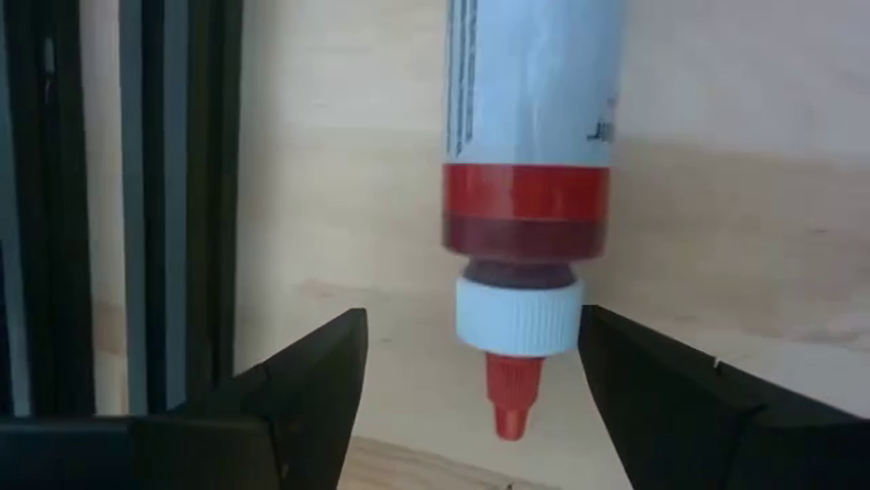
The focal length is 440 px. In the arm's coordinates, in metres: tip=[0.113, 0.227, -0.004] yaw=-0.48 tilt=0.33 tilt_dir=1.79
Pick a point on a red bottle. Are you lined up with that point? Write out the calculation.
Red bottle: at (533, 67)
Going straight down, the gripper lands at: (478, 326)
Offset right in the image ≈ 0.013 m
Offset up in the image ≈ 0.055 m
Image right, in the arm's axes = (cos(yaw), sin(yaw)) = (cos(-0.48), sin(-0.48)) = (0.887, -0.462)
Image up, in the arm's axes = (-sin(yaw), cos(yaw)) = (0.462, 0.887)
Move = offset right * image right + offset up * image up = 0.013 * (0.887, -0.462) + 0.055 * (0.462, 0.887) = (0.037, 0.043) m
Target = tip + move = (0.113, 0.227) + (0.037, 0.043) = (0.150, 0.270) m
Length of the move = sqrt(0.037^2 + 0.043^2) = 0.057 m
Lined up (within 0.02 m)? 0.057 >= 0.02, so no
